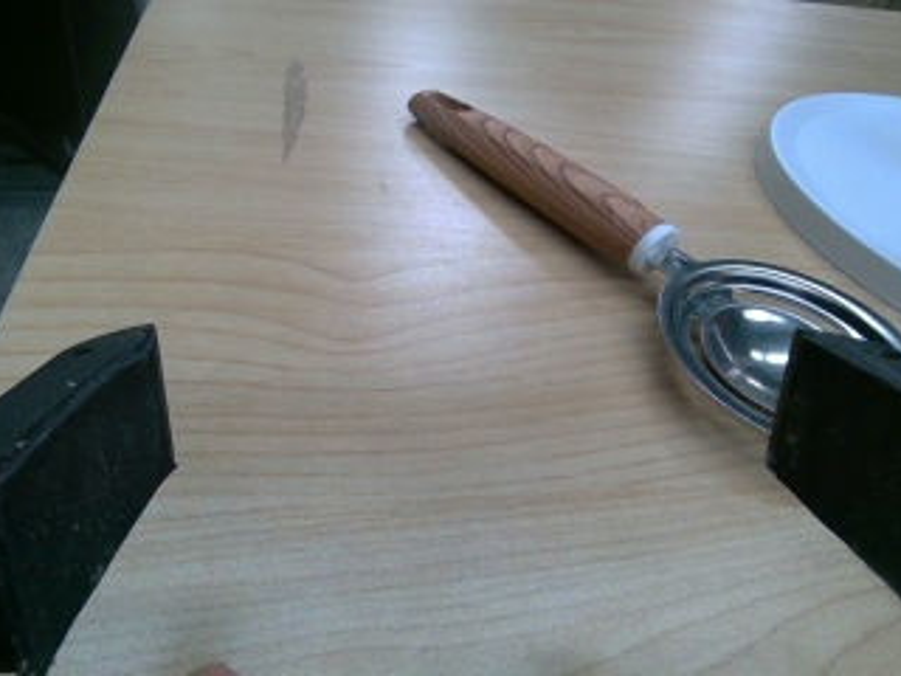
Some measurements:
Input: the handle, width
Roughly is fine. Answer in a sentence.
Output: I'd say 2cm.
